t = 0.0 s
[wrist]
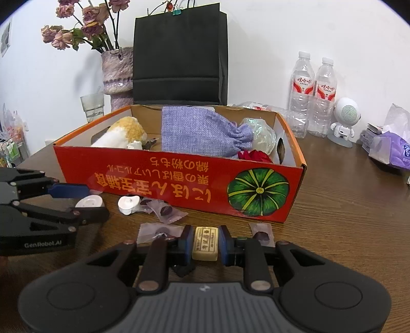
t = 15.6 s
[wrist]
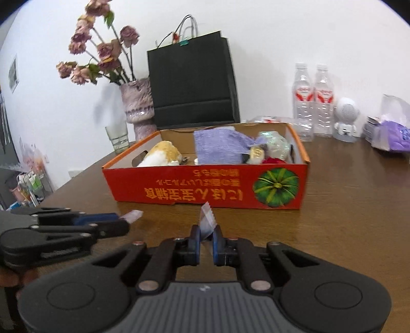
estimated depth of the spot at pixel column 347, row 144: 42.5 centimetres
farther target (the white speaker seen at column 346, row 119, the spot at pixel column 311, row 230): the white speaker seen at column 346, row 119
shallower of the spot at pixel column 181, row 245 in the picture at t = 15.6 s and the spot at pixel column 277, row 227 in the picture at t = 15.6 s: the spot at pixel column 181, row 245 in the picture at t = 15.6 s
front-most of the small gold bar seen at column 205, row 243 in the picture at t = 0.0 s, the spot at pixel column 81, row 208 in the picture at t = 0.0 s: the small gold bar seen at column 205, row 243 in the picture at t = 0.0 s
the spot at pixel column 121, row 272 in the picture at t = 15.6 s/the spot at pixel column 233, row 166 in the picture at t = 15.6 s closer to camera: the spot at pixel column 121, row 272 in the picture at t = 15.6 s
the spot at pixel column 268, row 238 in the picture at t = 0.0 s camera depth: 16.9 centimetres
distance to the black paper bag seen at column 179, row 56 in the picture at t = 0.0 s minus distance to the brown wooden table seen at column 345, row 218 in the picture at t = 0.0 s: 19.8 centimetres
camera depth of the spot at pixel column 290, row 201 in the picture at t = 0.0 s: 17.6 centimetres
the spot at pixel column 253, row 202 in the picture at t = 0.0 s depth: 18.6 centimetres
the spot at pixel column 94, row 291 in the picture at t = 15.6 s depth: 4.7 centimetres
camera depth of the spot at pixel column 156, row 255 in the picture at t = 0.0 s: 7.6 centimetres
